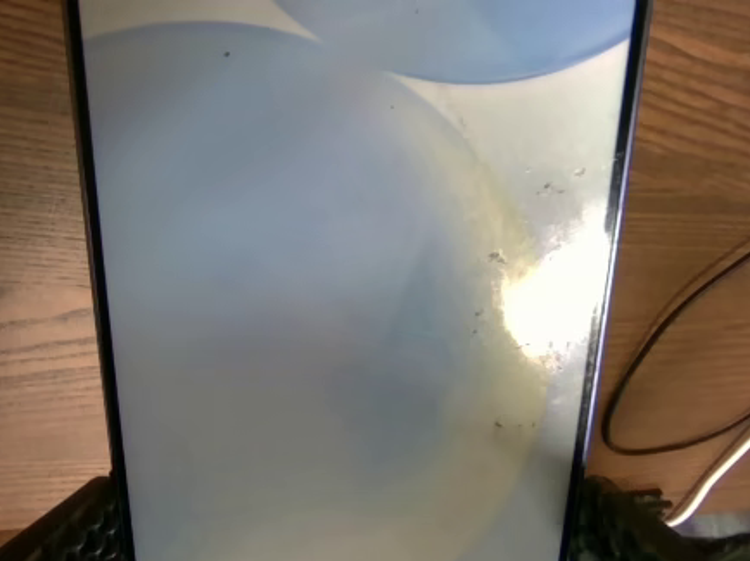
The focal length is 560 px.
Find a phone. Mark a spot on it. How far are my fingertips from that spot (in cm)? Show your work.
Where the fingertips would meet: pixel (321, 510), depth ≈ 9.5 cm
Phone: pixel (353, 154), depth ≈ 7.7 cm
Forward = object depth − fingertip depth = 7.7 − 9.5 = -1.8 cm
Right of the fingertips ≈ 0.5 cm
Down from the fingertips ≈ -5.5 cm
Distance = √(forward² + right² + down²) = √((-1.8)² + 0.5² + (-5.5)²) = 5.8 cm
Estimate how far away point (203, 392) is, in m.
0.086
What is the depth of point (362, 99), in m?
0.075
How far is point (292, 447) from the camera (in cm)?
9.0
